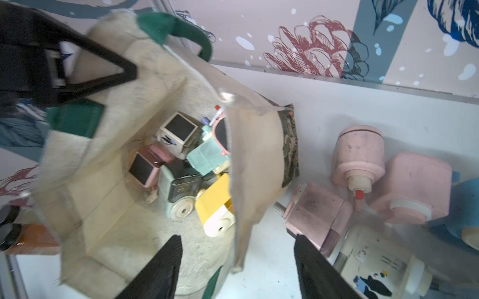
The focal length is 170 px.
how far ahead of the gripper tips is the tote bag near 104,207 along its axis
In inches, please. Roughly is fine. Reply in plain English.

The forward distance from the fingertips along the gripper's pointing direction to the tote bag near 104,207 is 5 inches.

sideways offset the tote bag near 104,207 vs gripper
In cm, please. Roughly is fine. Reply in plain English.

The lateral move that lines the hand up with the tote bag near 104,207 is 21 centimeters left.

